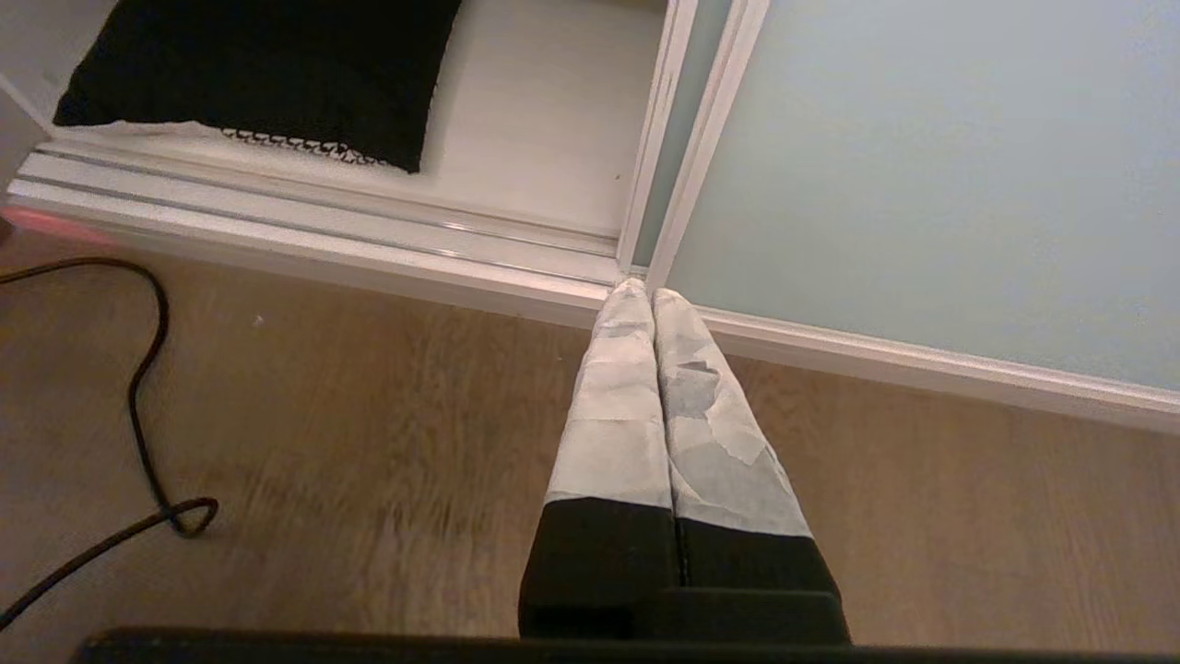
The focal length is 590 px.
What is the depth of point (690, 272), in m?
0.653
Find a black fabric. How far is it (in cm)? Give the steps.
Location: (313, 70)
Endpoints: (96, 40), (433, 86)
Apparent size = sqrt((433 - 96)**2 + (86 - 40)**2) = 340 px
Actual size ~ 40.4 cm
Depth = focal length * actual size / apparent size = 590 * 40.4 / 340 = 70.1 cm
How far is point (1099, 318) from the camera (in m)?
0.652
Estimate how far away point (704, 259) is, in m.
0.626
